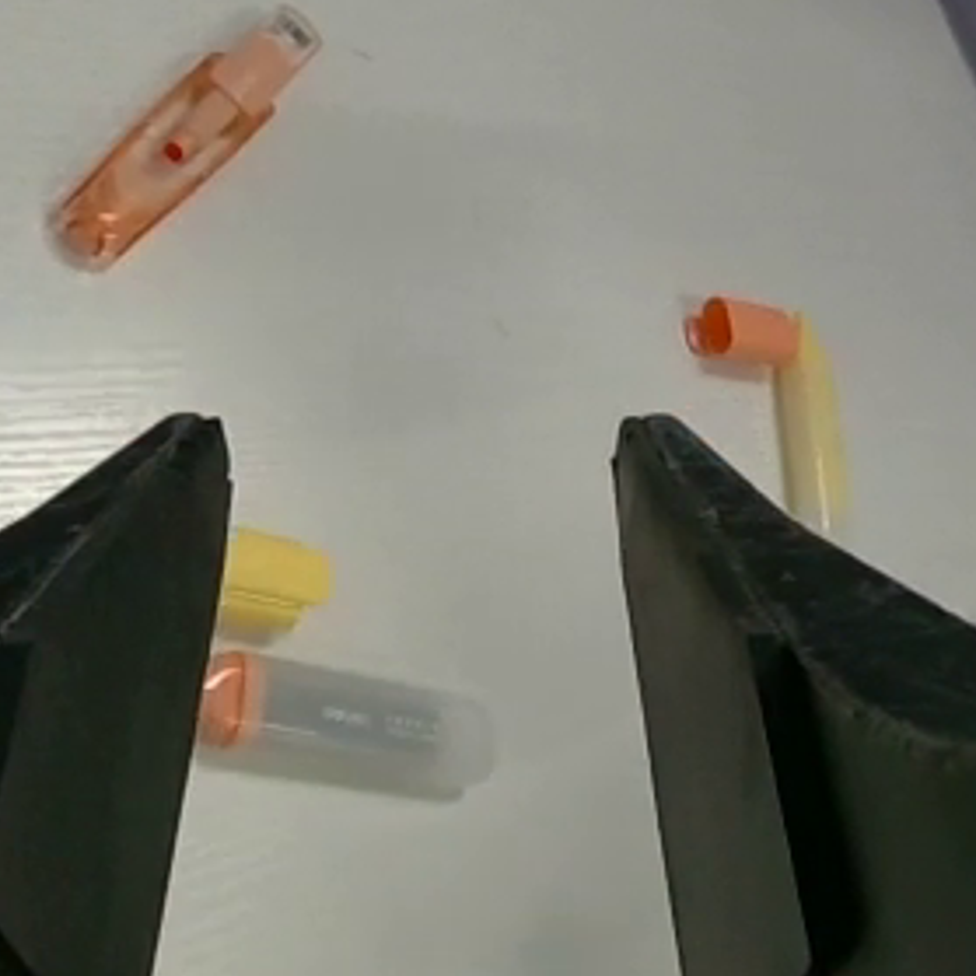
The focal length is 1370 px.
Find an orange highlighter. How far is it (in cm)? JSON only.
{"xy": [218, 110], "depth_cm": 40.0}
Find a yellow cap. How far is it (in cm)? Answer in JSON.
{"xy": [271, 582], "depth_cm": 33.8}
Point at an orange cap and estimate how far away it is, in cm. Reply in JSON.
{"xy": [736, 330], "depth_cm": 50.6}
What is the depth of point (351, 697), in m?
0.343
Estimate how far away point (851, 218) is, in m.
0.631
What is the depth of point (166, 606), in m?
0.119
